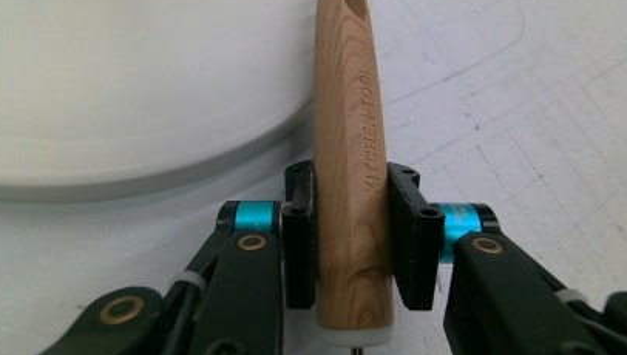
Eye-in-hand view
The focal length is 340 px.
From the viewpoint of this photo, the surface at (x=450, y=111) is 13.9 centimeters away.
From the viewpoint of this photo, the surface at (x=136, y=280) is 9.3 centimeters away.
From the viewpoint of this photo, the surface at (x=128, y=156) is 9.4 centimeters away.
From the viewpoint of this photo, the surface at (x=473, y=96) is 14.5 centimeters away.
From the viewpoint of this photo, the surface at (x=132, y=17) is 10.8 centimeters away.
